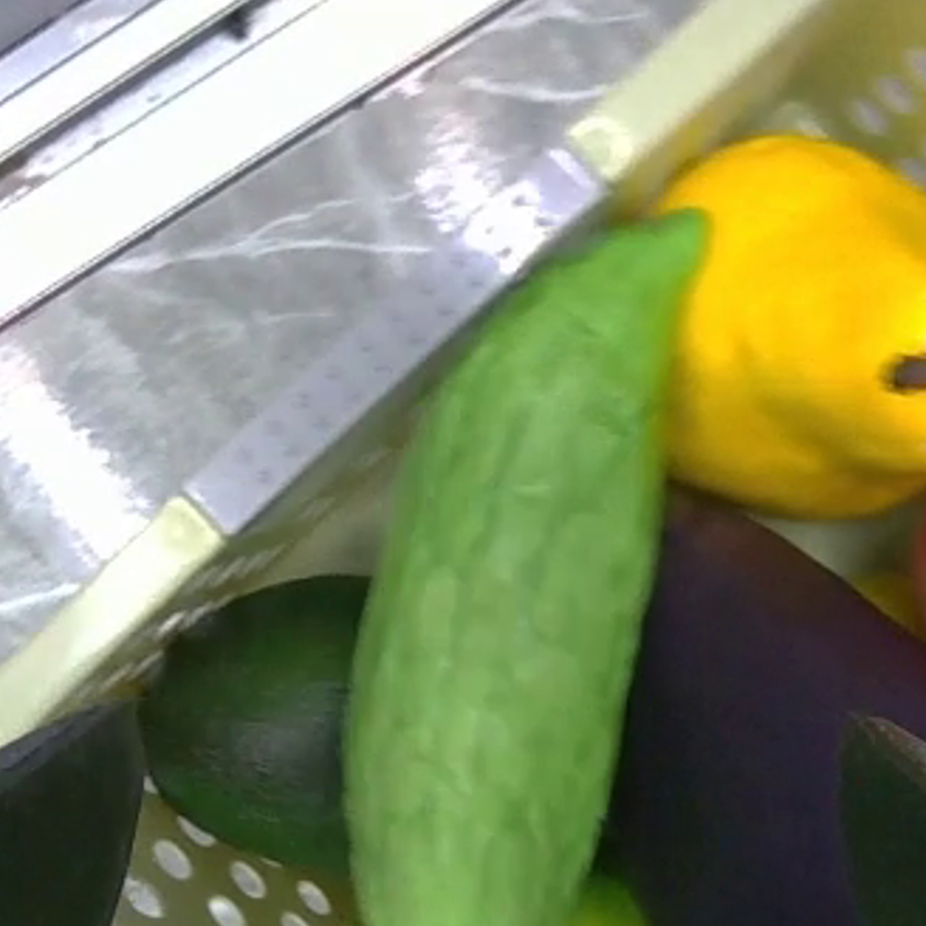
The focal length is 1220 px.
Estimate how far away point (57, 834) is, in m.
0.124
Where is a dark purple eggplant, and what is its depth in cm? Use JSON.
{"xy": [774, 656], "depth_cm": 19.8}
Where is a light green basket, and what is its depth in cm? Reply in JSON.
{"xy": [885, 43], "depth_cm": 19.4}
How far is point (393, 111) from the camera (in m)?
0.258
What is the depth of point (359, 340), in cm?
18.7
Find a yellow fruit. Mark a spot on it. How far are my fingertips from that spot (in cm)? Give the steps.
Where the fingertips would meet: at (486, 738), depth ≈ 14.9 cm
Yellow fruit: at (842, 320), depth ≈ 18.3 cm
Ahead = object depth - fingertip depth = 18.3 - 14.9 = 3.4 cm
Right of the fingertips ≈ 5.2 cm
Down from the fingertips ≈ -5.9 cm
Distance = √(ahead² + right² + down²) = √(3.4² + 5.2² + (-5.9)²) = 8.6 cm
